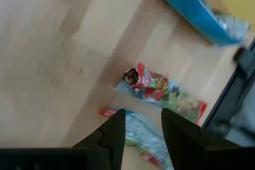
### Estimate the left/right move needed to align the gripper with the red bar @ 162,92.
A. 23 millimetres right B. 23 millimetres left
A.

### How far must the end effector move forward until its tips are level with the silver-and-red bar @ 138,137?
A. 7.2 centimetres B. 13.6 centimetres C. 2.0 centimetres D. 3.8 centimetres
D.

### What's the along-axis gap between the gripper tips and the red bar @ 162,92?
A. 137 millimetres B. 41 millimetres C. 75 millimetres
B.

